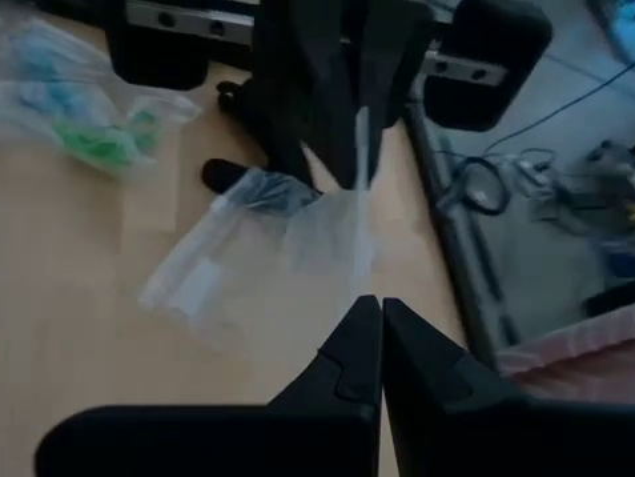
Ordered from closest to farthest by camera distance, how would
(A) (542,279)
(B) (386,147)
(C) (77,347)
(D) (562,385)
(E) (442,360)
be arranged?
1. (E) (442,360)
2. (C) (77,347)
3. (B) (386,147)
4. (D) (562,385)
5. (A) (542,279)

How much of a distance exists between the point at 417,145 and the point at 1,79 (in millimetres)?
448

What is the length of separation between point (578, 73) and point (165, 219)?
3.653 meters

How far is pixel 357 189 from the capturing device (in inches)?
5.70

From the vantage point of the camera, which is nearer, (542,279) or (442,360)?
(442,360)

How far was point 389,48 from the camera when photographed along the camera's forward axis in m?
0.171

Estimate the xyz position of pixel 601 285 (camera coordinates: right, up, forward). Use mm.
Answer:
(1319, -220, 1955)

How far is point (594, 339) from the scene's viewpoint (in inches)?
34.77

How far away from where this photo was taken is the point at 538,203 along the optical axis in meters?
2.044

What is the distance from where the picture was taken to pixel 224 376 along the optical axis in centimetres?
33.7

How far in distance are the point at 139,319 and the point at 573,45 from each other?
161.13 inches

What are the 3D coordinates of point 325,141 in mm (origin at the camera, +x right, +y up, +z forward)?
(3, 35, 157)

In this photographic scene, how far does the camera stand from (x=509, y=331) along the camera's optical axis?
1.556 m

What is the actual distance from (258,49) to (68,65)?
0.306m

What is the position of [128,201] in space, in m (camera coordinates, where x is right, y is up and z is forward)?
(-0.159, 0.031, 0.370)

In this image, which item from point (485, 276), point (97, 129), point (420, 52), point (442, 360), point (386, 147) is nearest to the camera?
point (442, 360)

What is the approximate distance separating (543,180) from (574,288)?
22.94 inches

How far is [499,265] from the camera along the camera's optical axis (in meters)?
1.705

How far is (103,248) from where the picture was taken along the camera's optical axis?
342mm

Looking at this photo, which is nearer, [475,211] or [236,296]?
[236,296]

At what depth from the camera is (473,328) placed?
1.500 feet

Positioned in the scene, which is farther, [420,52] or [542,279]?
[542,279]

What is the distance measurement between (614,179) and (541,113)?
0.556 m
